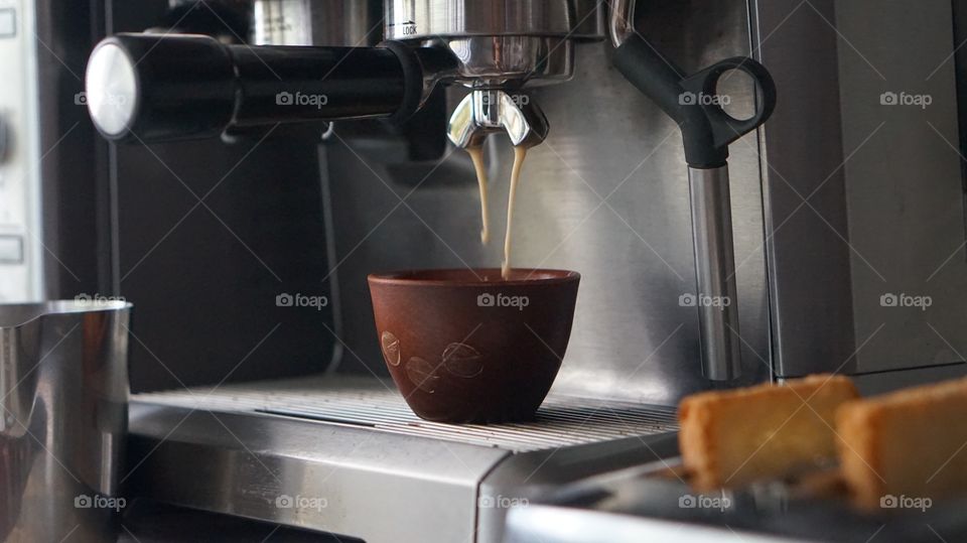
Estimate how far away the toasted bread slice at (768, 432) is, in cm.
75.4
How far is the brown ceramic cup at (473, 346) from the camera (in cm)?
87.3
